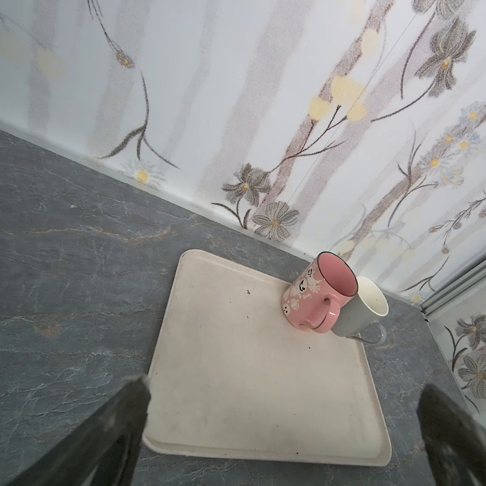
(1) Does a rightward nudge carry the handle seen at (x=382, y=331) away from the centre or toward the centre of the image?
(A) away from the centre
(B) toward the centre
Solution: A
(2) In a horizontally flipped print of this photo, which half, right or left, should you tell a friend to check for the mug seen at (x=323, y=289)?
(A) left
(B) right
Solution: A
